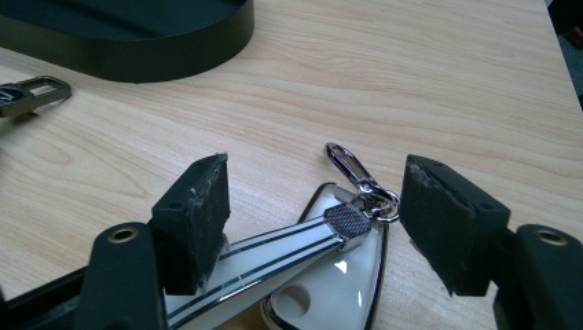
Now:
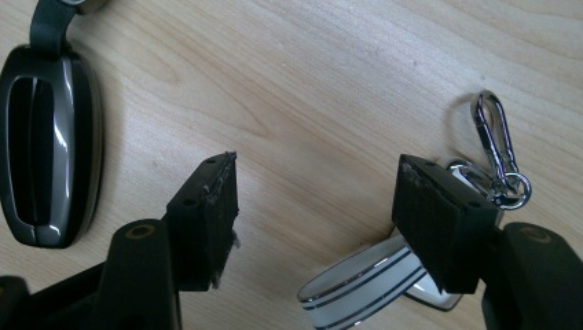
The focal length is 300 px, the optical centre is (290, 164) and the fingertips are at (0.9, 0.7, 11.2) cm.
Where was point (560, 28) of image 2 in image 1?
[375, 111]
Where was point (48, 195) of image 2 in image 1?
out of view
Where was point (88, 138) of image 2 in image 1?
out of view
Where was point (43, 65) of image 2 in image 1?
out of view
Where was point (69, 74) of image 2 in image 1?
out of view
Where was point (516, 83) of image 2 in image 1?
[357, 140]
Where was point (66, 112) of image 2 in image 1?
out of view
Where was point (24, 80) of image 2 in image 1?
out of view
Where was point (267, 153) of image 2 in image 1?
[141, 210]
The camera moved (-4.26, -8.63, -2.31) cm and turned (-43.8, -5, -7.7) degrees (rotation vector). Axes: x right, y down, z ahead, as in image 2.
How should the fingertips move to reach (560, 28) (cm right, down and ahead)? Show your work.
Same point in image 1: (375, 111)
Lens distortion: small
With the camera's turn undone = (375, 111) rotated by (43.8, 5, 7.7) degrees = (506, -227)
Disparity in y = -227 - 28 = -255 px
Pixels from centre = -227 - 164 = -391 px
Depth = (focal length * move down - pixels from centre * move ahead) / disparity = (300 * (-8.63) - (-391) * (-2.31)) / (-255) = (-2589 - 903.21) / (-255) = -3492.21 / (-255) = 13.7 cm
Right of the camera = (x - centre x) * depth / focal length = (560 - 290) * 13.7 / 300 = 12.3 cm
Down from the camera = (y - centre y) * depth / focal length = (28 - 164) * 13.7 / 300 = -6.2 cm
From the fingertips = (right, down, depth) - fingertips = (12.3, -6.2, 13.7) - (0.9, 0.7, 11.2) = (11.4, -6.9, 2.5) cm
Would the fingertips close on that exact spot? no
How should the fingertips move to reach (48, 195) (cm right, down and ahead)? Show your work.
Same point in image 1: out of view, so can't triangulate
Depth by eye ≈ 12.8 cm
Right of the camera ≈ -10.5 cm
Down from the camera ≈ 1.3 cm
From the fingertips = (right, down, depth) - fingertips = (-10.5, 1.3, 12.8) - (0.9, 0.7, 11.2) = (-11.4, 0.6, 1.6) cm
Would the fingertips close on that exact spot? no
